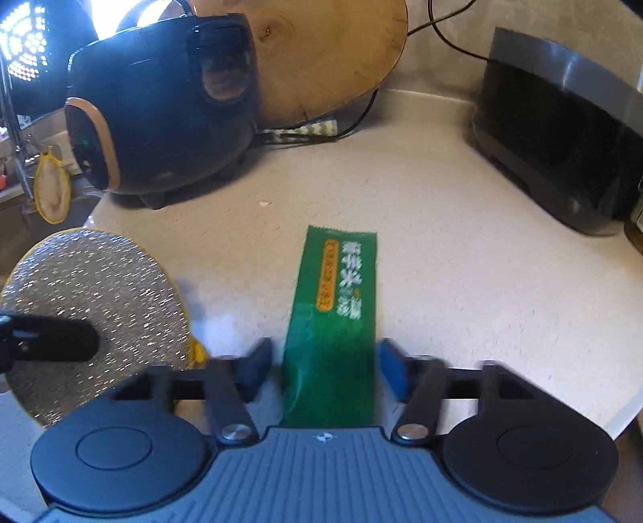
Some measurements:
larger camera distance pixel [488, 149] or the speckled worktop at [461, 281]: pixel [488, 149]
larger camera distance pixel [422, 175] or pixel [218, 418]: pixel [422, 175]
larger camera distance pixel [120, 92] or pixel [408, 361]: pixel [120, 92]
larger camera distance pixel [556, 252] or pixel [385, 271]: pixel [556, 252]
d(pixel [488, 149], the speckled worktop at [461, 281]): 30.9 cm
pixel [408, 361] / pixel [120, 92] distance: 26.8 cm
